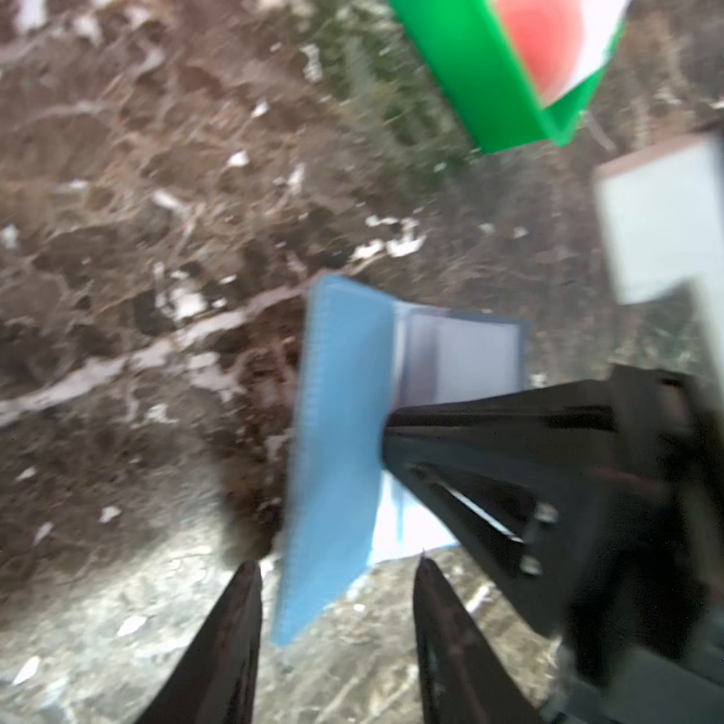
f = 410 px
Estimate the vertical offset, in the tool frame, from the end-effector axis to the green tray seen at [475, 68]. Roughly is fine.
0.11 meters up
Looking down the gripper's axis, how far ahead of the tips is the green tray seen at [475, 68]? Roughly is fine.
0.14 meters
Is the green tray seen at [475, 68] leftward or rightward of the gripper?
right
